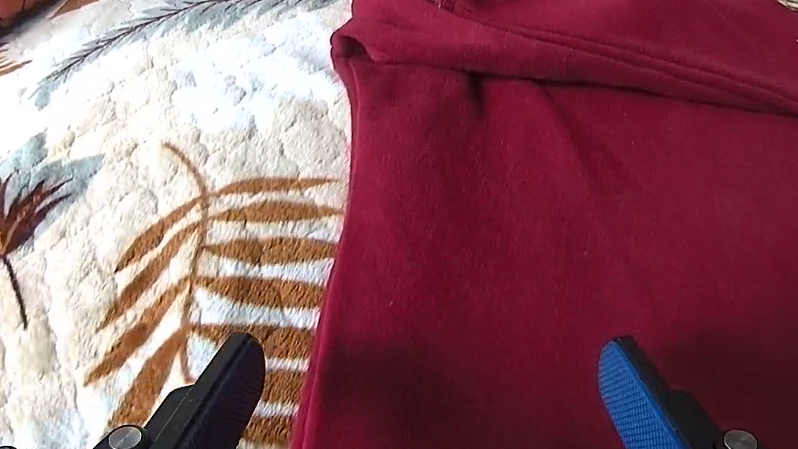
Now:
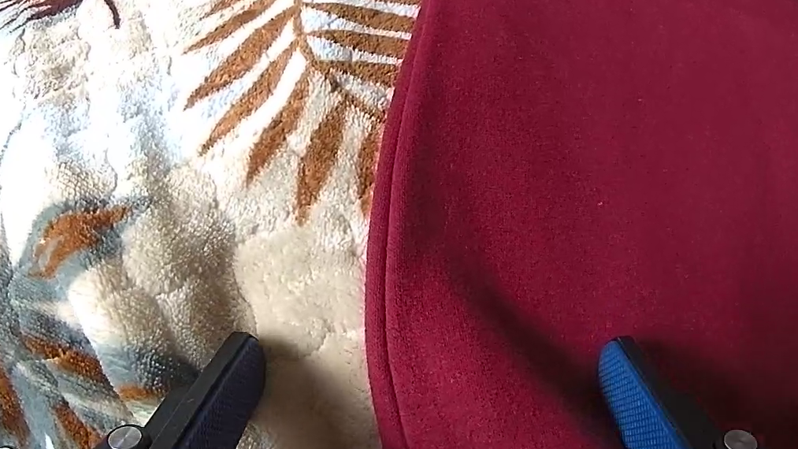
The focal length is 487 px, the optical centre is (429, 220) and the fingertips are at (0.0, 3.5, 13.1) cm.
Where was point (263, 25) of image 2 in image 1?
[153, 355]
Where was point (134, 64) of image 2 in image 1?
[44, 388]
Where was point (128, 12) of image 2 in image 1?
[32, 304]
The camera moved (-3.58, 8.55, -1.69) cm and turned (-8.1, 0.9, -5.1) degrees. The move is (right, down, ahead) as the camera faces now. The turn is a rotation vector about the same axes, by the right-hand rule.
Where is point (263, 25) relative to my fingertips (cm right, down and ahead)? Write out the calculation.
Same point in image 1: (153, 355)
Lens distortion: too large to triangulate
Depth: about 15.7 cm
Right of the camera: about -5.9 cm
Down from the camera: about -6.9 cm
From the fingertips = (right, down, depth) - fingertips = (-5.9, -6.9, 15.7) - (0.0, 3.5, 13.1) = (-5.9, -10.4, 2.6) cm
Between the fingers? no
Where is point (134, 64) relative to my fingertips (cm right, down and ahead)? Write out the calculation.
Same point in image 1: (44, 388)
Lens distortion: too large to triangulate
Depth: about 14.4 cm
Right of the camera: about -10.5 cm
Down from the camera: about -5.6 cm
From the fingertips = (right, down, depth) - fingertips = (-10.5, -5.6, 14.4) - (0.0, 3.5, 13.1) = (-10.5, -9.1, 1.3) cm
Between the fingers? no
